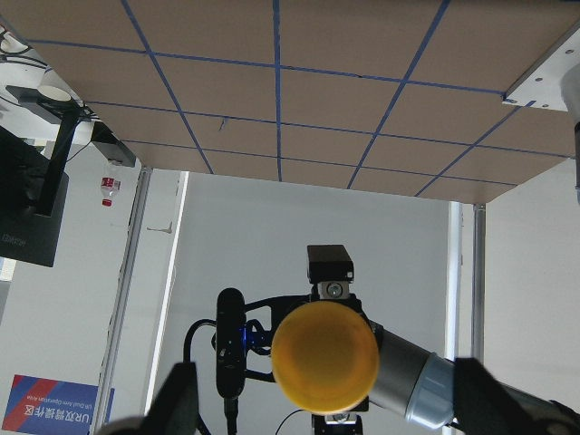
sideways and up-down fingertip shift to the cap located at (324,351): 0.00 meters right and 0.01 meters up
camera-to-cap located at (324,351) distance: 0.15 meters
